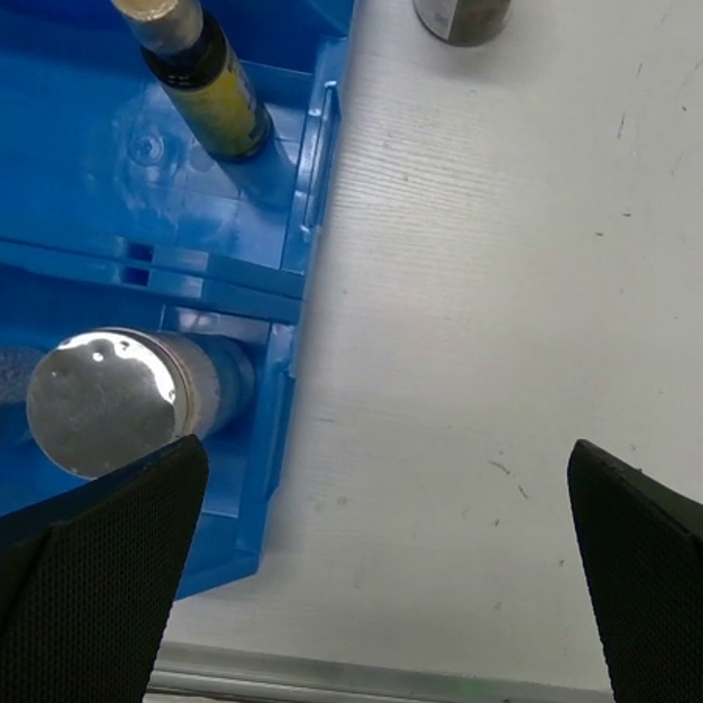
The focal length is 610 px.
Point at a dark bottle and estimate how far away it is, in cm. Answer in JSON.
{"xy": [186, 50], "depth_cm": 24.8}
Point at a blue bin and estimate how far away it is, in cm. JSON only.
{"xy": [72, 211], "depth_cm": 36.7}
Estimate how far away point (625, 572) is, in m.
0.109
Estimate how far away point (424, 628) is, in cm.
39.8
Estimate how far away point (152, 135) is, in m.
0.367
